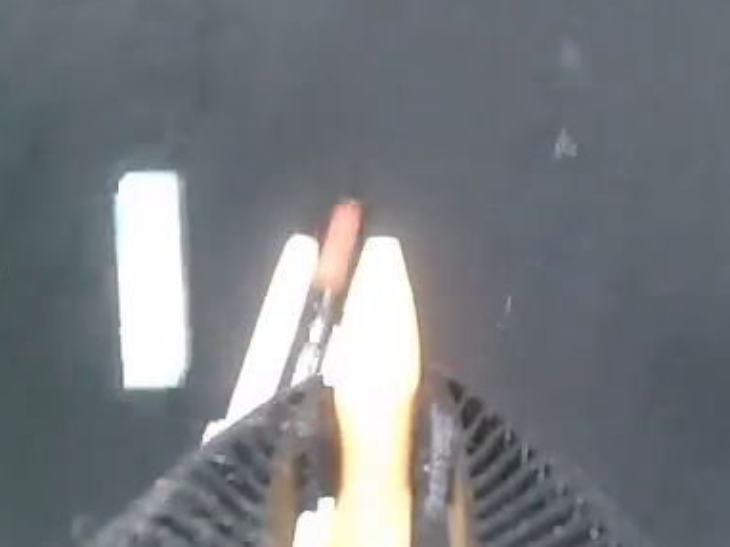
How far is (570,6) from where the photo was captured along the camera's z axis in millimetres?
292

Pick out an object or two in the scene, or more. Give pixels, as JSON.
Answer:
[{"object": "slim yellow-orange pen", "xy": [373, 326]}]

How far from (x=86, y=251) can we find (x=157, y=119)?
0.152 ft

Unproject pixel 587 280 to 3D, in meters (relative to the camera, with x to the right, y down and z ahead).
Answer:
(0.074, 0.002, 0.284)

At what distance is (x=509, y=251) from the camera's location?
28.3 cm

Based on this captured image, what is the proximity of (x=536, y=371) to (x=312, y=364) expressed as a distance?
2.90 inches

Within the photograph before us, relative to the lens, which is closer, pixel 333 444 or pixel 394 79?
pixel 333 444

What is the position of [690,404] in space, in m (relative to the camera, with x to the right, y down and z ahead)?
(0.108, 0.044, 0.282)

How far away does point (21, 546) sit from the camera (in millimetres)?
265

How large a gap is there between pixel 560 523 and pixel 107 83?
22.5 centimetres

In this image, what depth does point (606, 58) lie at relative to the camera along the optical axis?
0.291 meters

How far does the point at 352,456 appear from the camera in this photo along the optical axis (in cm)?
13.3

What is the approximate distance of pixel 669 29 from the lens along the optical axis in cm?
29.4

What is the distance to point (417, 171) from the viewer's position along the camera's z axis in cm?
28.3

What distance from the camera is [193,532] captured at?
99 millimetres
